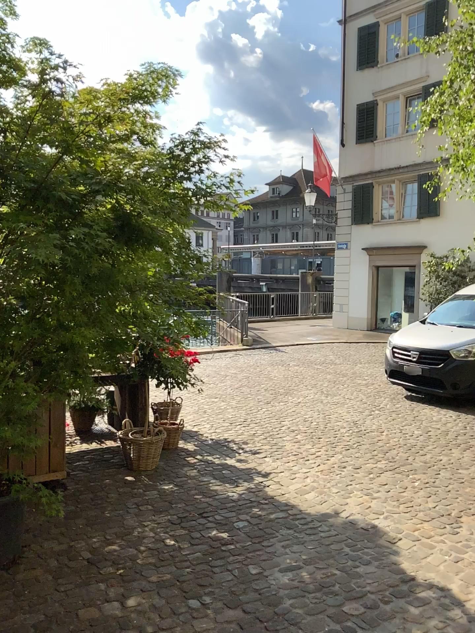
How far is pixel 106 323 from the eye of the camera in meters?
3.15

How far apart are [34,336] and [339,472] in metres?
2.80

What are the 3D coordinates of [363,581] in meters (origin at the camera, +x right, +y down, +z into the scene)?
(0.66, 1.41, 2.79)

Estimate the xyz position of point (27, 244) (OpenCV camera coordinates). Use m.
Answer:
(-0.96, -0.32, 2.39)

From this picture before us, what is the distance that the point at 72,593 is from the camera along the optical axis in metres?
2.64

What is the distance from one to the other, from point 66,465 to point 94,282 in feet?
7.78

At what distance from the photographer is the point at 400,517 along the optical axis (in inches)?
141

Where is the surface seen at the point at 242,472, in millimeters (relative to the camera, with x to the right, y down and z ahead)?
(34, 1353, 4504)

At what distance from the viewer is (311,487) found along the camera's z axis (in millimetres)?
4145

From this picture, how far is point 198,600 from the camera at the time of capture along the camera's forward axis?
259 cm

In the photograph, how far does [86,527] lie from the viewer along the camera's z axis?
3.40 meters

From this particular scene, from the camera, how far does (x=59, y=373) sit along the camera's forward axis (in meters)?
3.11

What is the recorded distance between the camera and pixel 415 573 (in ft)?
9.43

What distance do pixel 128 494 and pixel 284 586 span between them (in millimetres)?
1642

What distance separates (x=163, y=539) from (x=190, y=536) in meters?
0.17

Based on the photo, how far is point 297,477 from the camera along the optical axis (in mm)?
4375
